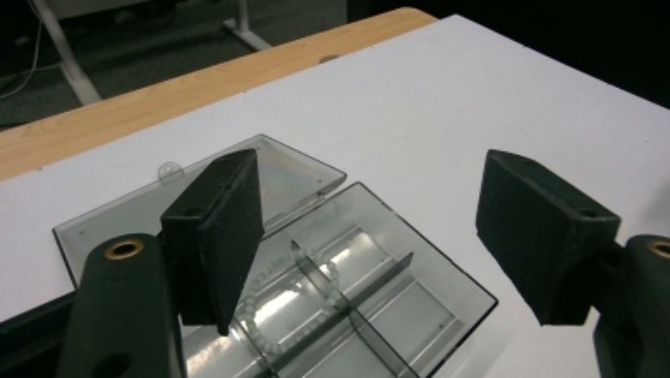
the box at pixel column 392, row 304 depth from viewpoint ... 255 mm
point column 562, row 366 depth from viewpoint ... 235 mm
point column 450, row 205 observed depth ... 324 mm
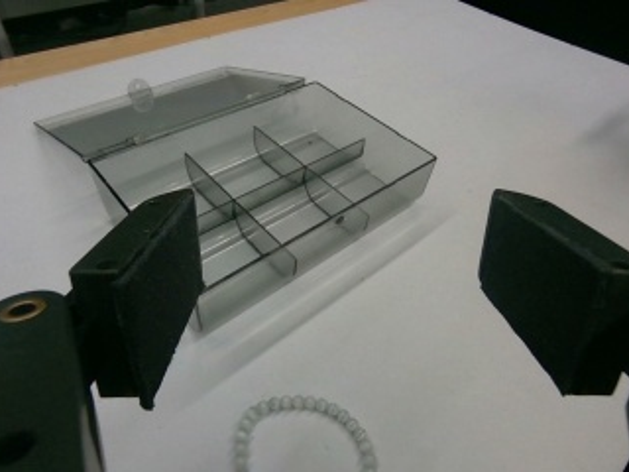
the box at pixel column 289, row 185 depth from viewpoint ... 298 mm
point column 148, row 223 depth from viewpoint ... 88 mm
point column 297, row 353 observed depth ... 228 mm
